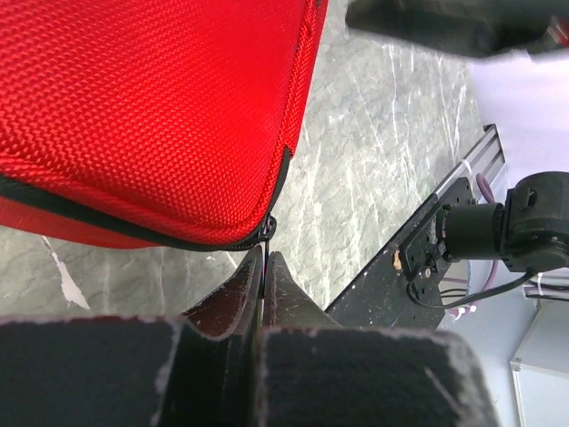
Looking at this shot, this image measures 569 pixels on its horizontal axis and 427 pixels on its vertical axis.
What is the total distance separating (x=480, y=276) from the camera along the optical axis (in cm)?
50.1

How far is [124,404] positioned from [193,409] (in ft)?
0.053

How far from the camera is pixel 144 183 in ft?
0.306

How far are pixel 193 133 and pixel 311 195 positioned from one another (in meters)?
0.184

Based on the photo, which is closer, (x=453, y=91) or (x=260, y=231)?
(x=260, y=231)

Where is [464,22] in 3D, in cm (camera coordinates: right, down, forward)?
(9.0, -9.6, 17.8)

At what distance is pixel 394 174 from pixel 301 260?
0.531ft

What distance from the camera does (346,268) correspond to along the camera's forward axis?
11.97 inches

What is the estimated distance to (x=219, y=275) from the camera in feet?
0.721

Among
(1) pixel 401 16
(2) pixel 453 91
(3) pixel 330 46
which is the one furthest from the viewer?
(2) pixel 453 91

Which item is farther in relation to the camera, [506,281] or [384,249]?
[506,281]

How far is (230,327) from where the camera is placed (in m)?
0.072

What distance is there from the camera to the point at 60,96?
0.082 m

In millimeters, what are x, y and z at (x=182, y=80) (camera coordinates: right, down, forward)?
(-30, -39, 105)

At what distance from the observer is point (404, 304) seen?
0.359 meters

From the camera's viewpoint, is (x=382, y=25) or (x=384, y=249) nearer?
(x=382, y=25)

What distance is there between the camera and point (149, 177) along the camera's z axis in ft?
0.309

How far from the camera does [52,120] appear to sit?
3.19 inches

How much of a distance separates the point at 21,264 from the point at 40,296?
16 millimetres

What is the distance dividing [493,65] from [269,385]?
0.665 m

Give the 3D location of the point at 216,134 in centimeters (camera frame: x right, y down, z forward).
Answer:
(-2.1, -2.5, 11.1)

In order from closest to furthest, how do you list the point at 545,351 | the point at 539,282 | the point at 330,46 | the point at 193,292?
1. the point at 193,292
2. the point at 330,46
3. the point at 545,351
4. the point at 539,282

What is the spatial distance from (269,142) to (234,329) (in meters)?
0.076
